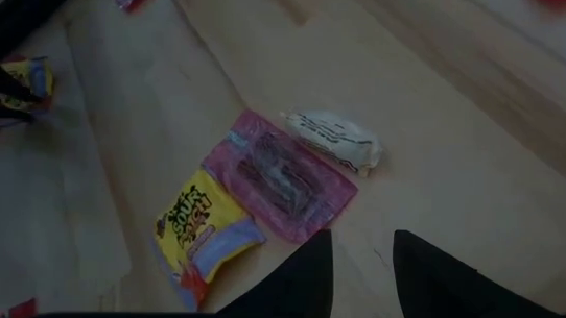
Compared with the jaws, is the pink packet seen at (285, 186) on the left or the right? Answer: Left.
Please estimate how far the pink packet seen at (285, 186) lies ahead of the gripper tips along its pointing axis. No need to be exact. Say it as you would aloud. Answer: Four inches.
